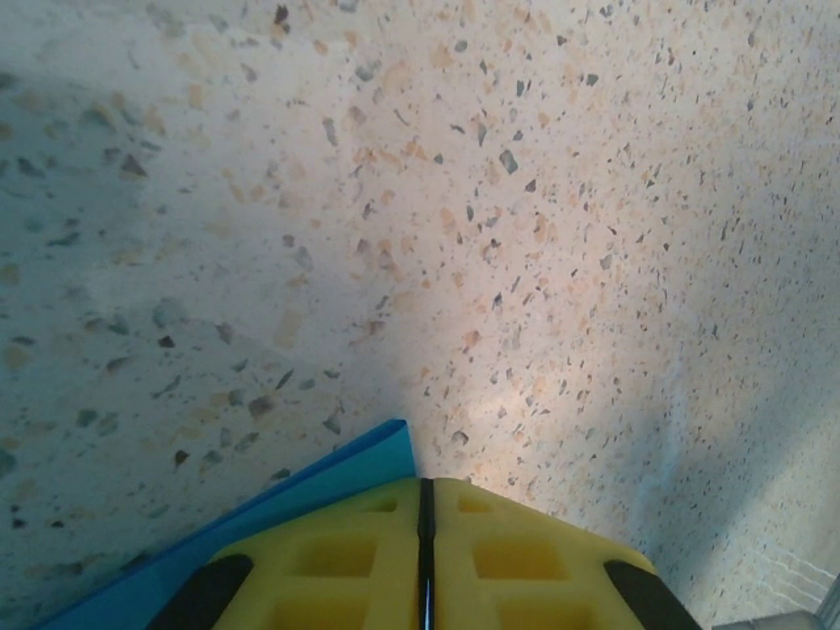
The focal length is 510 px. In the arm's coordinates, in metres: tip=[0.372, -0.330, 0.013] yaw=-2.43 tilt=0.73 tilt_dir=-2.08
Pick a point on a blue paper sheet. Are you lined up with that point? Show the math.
Blue paper sheet: pixel (377, 458)
Going straight down, the gripper lands at: (419, 496)
Gap right in the image ≈ -0.011 m
Gap up in the image ≈ 0.013 m
Image right, in the arm's axes = (cos(yaw), sin(yaw)) = (cos(-2.43), sin(-2.43)) = (-0.757, -0.653)
Image up, in the arm's axes = (-sin(yaw), cos(yaw)) = (0.653, -0.757)
Move = gap right × image right + gap up × image up = -0.011 × (-0.757, -0.653) + 0.013 × (0.653, -0.757) = (0.017, -0.003) m
Goal = tip + move = (0.372, -0.330) + (0.017, -0.003) = (0.389, -0.333) m
Length of the move = √(0.017² + (-0.003)²) = 0.017 m
Lined up (within 0.02 m)? 0.017 < 0.02, so yes
